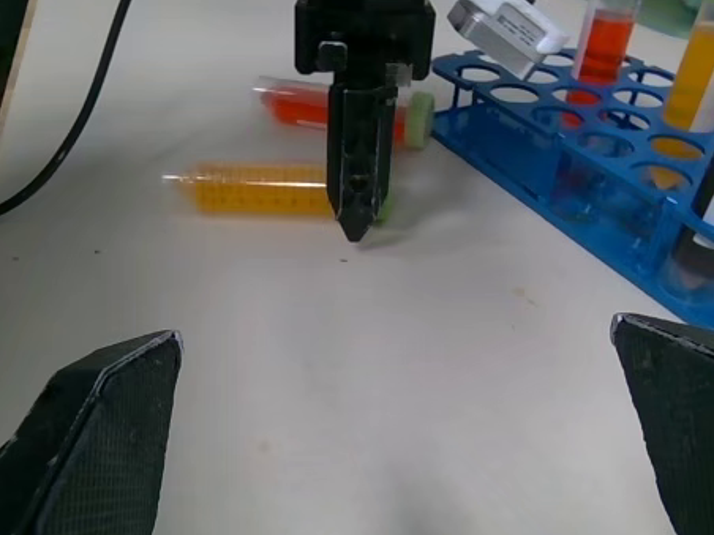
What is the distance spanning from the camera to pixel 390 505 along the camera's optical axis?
198 mm

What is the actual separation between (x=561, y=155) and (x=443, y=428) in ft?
0.56

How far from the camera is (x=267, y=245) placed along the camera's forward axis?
1.023 feet

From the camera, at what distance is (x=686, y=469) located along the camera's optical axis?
0.262ft

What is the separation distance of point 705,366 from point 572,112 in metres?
0.29

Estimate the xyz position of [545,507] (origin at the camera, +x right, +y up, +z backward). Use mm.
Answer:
(62, -78, -200)

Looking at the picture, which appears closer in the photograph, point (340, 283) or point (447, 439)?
point (447, 439)

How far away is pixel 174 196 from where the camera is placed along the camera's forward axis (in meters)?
0.34

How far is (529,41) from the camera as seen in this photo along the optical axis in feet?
0.92

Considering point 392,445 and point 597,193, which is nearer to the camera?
point 392,445

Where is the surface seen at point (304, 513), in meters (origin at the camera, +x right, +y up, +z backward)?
(-0.017, -0.079, -0.194)

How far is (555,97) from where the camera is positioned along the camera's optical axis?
35.9cm

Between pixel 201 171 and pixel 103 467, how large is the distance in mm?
266

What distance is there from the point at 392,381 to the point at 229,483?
0.07 meters

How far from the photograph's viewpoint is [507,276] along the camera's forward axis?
304mm

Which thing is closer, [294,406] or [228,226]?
[294,406]

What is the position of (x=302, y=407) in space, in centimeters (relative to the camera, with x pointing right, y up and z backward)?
(-2.0, -5.2, -22.9)

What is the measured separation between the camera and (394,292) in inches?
11.31

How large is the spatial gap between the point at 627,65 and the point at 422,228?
0.17 m

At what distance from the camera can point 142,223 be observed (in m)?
0.32

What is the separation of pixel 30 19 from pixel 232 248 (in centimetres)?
40.3
